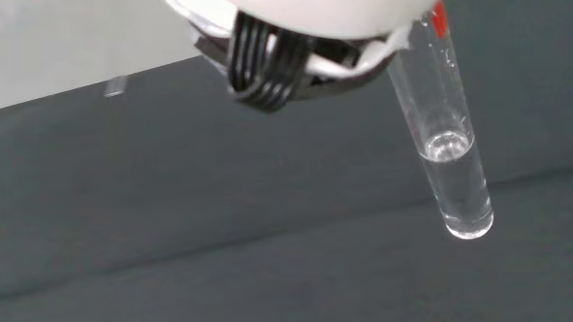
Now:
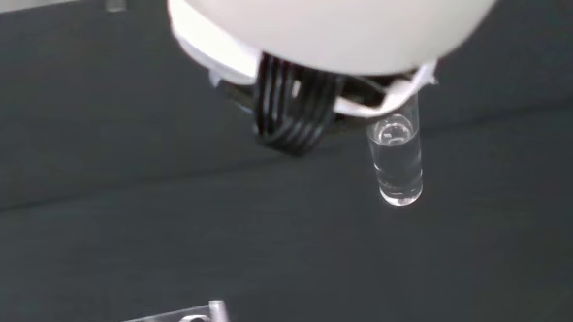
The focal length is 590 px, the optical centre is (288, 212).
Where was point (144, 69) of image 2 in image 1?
[351, 96]
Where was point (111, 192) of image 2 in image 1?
[331, 225]
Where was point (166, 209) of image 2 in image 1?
[391, 241]
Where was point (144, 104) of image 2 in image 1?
[355, 131]
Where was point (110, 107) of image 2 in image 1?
[320, 137]
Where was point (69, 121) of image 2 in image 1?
[281, 154]
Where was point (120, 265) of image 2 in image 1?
[349, 303]
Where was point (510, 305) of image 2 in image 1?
out of view
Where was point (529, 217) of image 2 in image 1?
out of view
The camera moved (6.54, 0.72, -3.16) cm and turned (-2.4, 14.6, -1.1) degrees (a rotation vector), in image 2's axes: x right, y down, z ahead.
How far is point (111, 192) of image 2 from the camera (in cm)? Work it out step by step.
In image 1: (331, 225)
Lens distortion: small
Corrected for the turn = (331, 225) rotated by (2.4, -14.6, 1.1) degrees = (179, 200)
Shift in x = 179 − 111 = 68 px
Pixels from centre = 179 − 288 = -109 px
Depth = (focal length × move right − pixels from centre × move ahead) / shift = (590 × 6.54 − (-109) × (-3.16)) / 68 = (3858.6 − 344.44) / 68 = 3514.16 / 68 = 51.7 cm
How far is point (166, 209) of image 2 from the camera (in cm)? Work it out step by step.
In image 1: (391, 241)
Lens distortion: small
Corrected for the turn = (391, 241) rotated by (2.4, -14.6, 1.1) degrees = (239, 216)
Shift in x = 239 − 166 = 73 px
Pixels from centre = 239 − 288 = -49 px
Depth = (focal length × move right − pixels from centre × move ahead) / shift = (590 × 6.54 − (-49) × (-3.16)) / 73 = (3858.6 − 154.84) / 73 = 3703.76 / 73 = 50.7 cm
